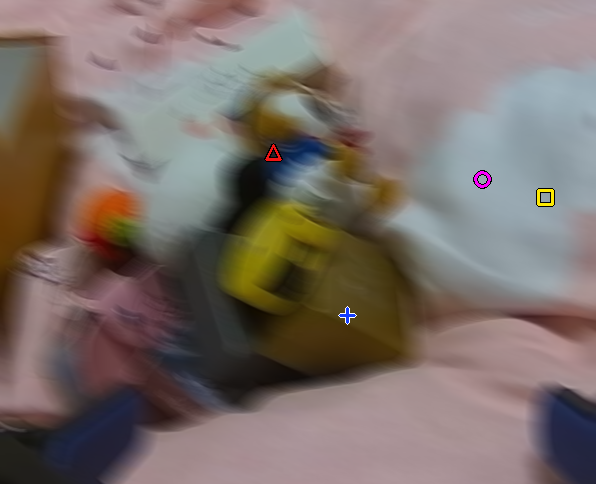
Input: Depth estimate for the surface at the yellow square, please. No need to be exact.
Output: 20 cm
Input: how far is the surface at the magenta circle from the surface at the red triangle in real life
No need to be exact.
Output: 11 cm
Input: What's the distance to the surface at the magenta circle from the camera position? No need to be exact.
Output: 23 cm
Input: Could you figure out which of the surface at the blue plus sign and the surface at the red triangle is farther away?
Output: the surface at the red triangle
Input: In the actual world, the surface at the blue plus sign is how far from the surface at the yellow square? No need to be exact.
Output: 9 cm
